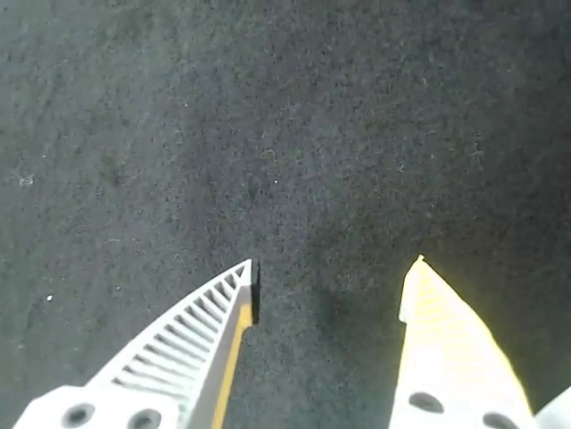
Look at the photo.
- Is it the spot at pixel (449,163) or the black felt-like cloth @ (268,106) that's closer to the camera? Use a full sentence.
- Measured from the camera, the closer of the spot at pixel (449,163) and the black felt-like cloth @ (268,106) is the spot at pixel (449,163).
- Is it the spot at pixel (127,55) or the spot at pixel (300,191) that's closer to the camera? Use a full sentence.
- Measured from the camera, the closer of the spot at pixel (127,55) and the spot at pixel (300,191) is the spot at pixel (300,191).
- Is it the spot at pixel (84,353) or the spot at pixel (393,165) that's closer to the camera? Use a full sentence.
- Measured from the camera, the closer of the spot at pixel (84,353) and the spot at pixel (393,165) is the spot at pixel (393,165).
- What's the range from the camera to the spot at pixel (525,356)? Use a full sentence.
- The photo places the spot at pixel (525,356) at a depth of 11.6 centimeters.
